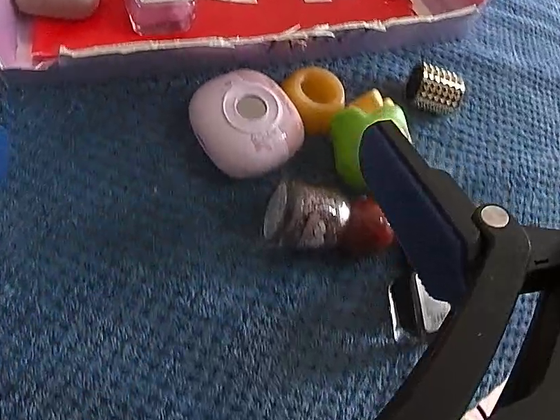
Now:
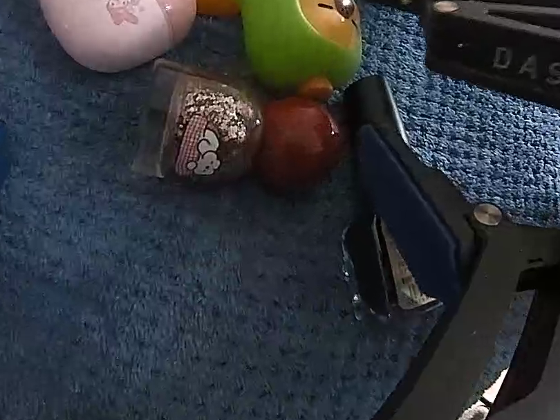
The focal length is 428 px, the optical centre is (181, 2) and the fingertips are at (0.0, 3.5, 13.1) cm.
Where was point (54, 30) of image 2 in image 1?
[206, 150]
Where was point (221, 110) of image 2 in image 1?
[327, 209]
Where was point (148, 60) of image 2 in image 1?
[272, 171]
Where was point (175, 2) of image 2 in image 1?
[293, 133]
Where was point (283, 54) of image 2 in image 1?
[362, 171]
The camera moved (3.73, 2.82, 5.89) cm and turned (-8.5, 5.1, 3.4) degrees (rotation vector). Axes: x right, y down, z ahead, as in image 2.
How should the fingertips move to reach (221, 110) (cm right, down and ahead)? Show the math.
In image 1: (327, 209)
Lens distortion: too large to triangulate
Estimated depth ≈ 10.0 cm
Right of the camera = (x - centre x) * depth / focal length = (221 - 181) * 10.0 / 428 = 0.9 cm
Down from the camera = (y - centre y) * depth / focal length = (110 - 2) * 10.0 / 428 = 2.5 cm
Offset = (right, down, depth) - fingertips = (0.9, 2.5, 10.0) - (0.0, 3.5, 13.1) = (0.9, -1.0, -3.1) cm
Between the fingers? maybe
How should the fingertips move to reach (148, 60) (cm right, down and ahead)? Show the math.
In image 1: (272, 171)
Lens distortion: too large to triangulate
Estimated depth ≈ 12.9 cm
Right of the camera = (x - centre x) * depth / focal length = (148 - 181) * 12.9 / 428 = -1.0 cm
Down from the camera = (y - centre y) * depth / focal length = (60 - 2) * 12.9 / 428 = 1.7 cm
Offset = (right, down, depth) - fingertips = (-1.0, 1.7, 12.9) - (0.0, 3.5, 13.1) = (-1.0, -1.8, -0.2) cm
Between the fingers? maybe
